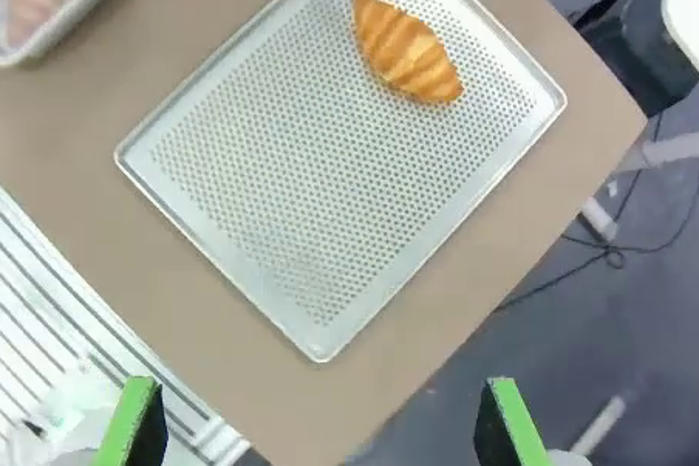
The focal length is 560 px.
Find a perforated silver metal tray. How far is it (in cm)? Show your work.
Position in the image: (317, 185)
Endpoints: (242, 28), (447, 234)
Apparent span = √((447 - 242)² + (234 - 28)²) = 291 px
True span ≈ 30.7 cm
Depth = focal length · true span / apparent span = 560 · 30.7 / 291 = 59.1 cm
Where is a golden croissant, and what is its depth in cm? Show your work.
Position in the image: (401, 48)
Endpoints: (354, 1), (452, 100)
Apparent span = √((452 - 354)² + (100 - 1)²) = 139 px
True span ≈ 14.6 cm
Depth = focal length · true span / apparent span = 560 · 14.6 / 139 = 58.8 cm
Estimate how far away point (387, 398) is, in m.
0.579
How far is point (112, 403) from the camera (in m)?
0.669
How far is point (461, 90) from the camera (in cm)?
56.7
